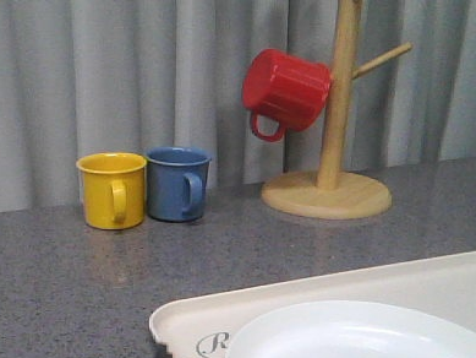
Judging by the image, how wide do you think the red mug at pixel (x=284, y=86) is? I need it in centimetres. 8.8 centimetres.
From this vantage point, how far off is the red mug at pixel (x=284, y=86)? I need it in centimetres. 61.8 centimetres.
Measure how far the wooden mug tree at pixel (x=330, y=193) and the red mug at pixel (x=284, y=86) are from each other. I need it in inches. 6.1 inches.
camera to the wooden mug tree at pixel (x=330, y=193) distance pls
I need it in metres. 0.710 metres.
